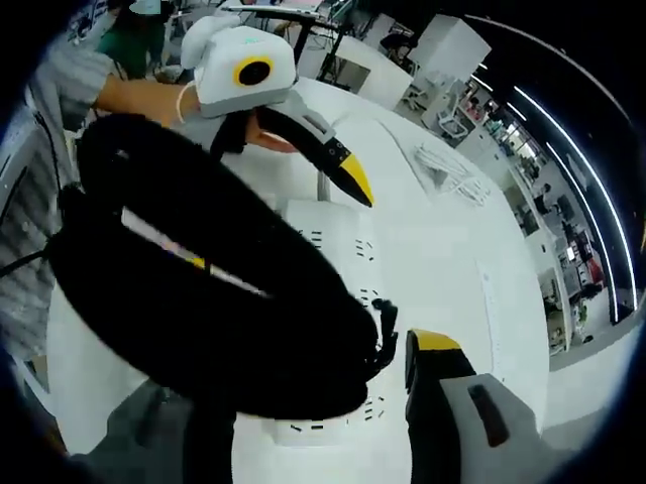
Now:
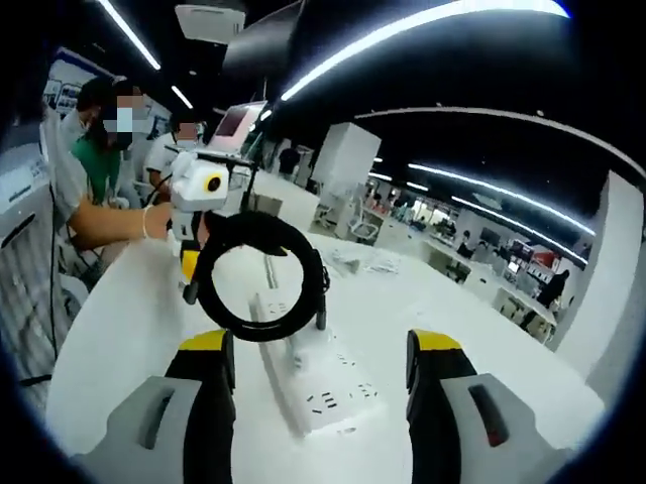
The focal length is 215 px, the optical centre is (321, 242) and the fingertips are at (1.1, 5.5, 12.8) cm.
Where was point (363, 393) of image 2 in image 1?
[366, 415]
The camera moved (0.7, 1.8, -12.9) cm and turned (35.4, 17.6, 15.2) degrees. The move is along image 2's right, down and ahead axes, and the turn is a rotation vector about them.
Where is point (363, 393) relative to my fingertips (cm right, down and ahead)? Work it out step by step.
In image 1: (366, 415)
Lens distortion: too large to triangulate
Estimated depth ≈ 16.2 cm
Right of the camera ≈ 4.0 cm
Down from the camera ≈ 14.3 cm
Offset = (right, down, depth) - fingertips = (4.0, 14.3, 16.2) - (1.1, 5.5, 12.8) = (2.9, 8.8, 3.4) cm
Between the fingers? no
